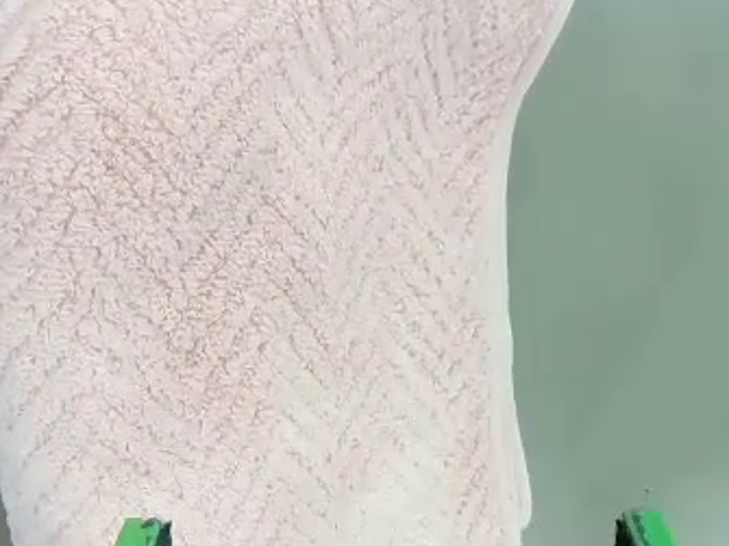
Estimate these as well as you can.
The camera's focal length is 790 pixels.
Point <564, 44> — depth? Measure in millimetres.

Roughly 370 mm from the viewpoint.

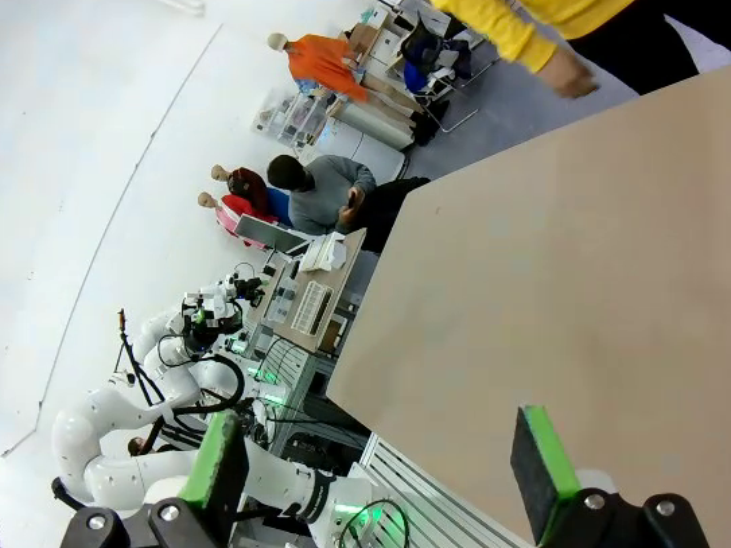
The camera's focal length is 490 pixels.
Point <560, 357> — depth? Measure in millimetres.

Roughly 546 mm from the viewpoint.

